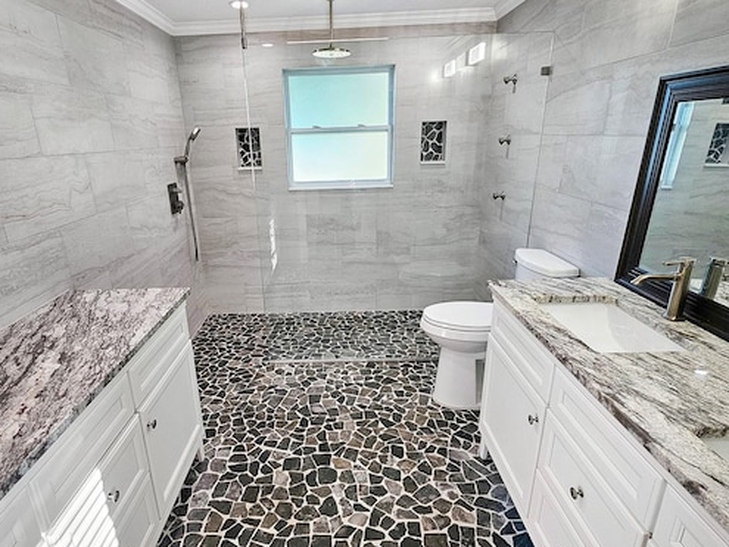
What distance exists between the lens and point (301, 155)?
311cm

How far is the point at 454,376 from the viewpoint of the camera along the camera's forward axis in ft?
7.57

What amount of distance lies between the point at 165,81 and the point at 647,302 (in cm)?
305

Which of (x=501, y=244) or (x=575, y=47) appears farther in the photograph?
(x=501, y=244)

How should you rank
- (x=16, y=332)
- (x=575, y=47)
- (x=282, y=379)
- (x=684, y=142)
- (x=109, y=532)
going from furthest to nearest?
(x=282, y=379)
(x=575, y=47)
(x=684, y=142)
(x=16, y=332)
(x=109, y=532)

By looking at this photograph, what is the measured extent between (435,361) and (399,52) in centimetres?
224

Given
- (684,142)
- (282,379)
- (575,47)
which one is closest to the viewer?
(684,142)

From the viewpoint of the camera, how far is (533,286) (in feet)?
5.89

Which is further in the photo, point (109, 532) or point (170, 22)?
point (170, 22)

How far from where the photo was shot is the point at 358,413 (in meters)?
2.25

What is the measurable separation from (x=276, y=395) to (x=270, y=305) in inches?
46.8

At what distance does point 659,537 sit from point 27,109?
7.66ft

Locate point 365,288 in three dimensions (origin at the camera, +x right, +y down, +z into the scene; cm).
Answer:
(-1, 13, 348)

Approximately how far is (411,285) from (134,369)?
2.57 meters

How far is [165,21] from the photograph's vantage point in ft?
8.43

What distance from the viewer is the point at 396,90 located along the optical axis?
3026 mm

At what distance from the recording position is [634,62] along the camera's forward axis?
175 centimetres

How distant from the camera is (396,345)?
9.76 feet

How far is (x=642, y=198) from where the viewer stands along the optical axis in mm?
1730

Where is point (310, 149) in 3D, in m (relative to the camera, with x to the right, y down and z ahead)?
(-0.45, -0.98, 3.11)

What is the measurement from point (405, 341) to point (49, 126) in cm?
249

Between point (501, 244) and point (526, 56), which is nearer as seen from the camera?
point (526, 56)

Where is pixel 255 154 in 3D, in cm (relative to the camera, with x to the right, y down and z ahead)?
(-87, -94, 304)
